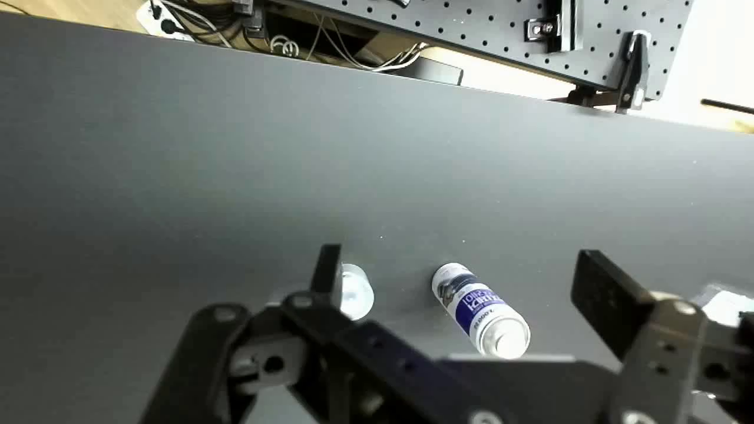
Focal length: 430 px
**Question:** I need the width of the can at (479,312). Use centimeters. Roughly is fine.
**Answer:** about 6 cm

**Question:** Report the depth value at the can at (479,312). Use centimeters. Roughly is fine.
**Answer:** about 49 cm

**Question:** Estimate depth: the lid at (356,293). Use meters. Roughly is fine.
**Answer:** about 0.54 m

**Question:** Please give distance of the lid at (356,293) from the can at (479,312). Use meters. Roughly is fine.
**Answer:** about 0.15 m

